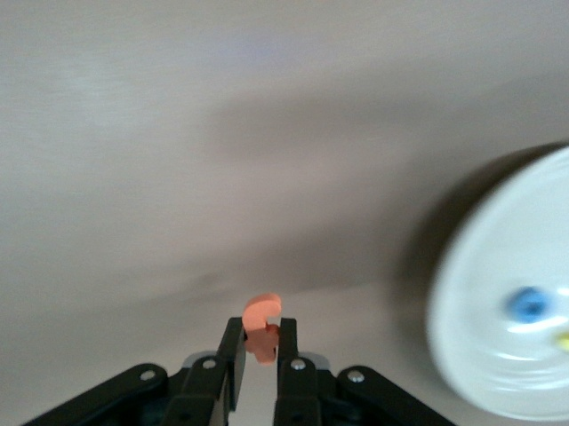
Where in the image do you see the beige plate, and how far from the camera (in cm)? [484, 354], 23.7 cm
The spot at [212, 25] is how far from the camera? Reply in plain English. It's about 17.2 cm away.
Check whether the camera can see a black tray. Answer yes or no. no
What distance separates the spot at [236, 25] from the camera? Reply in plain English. Roughly 17.3 cm.
